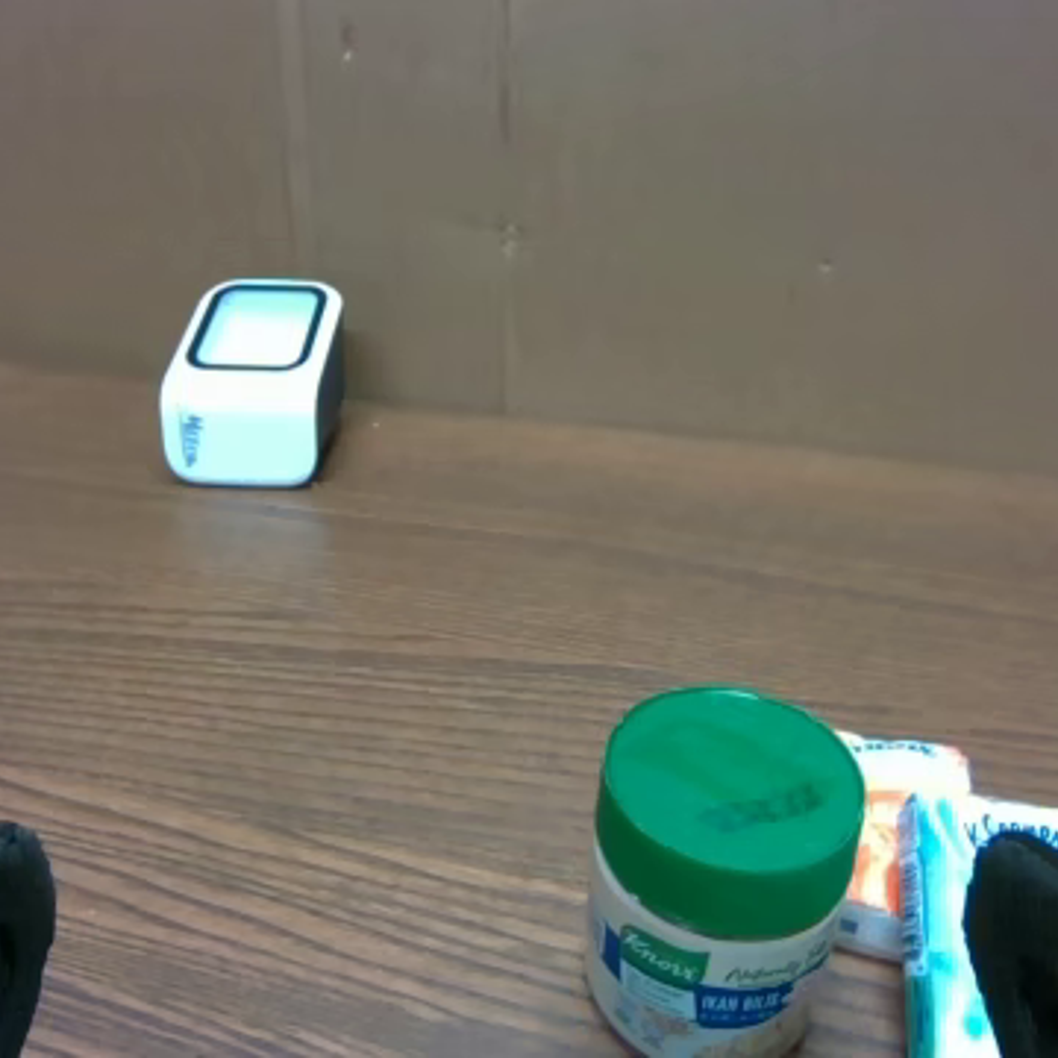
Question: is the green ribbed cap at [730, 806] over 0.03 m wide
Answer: Yes.

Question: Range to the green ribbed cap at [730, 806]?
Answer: Approximately 0.227 m.

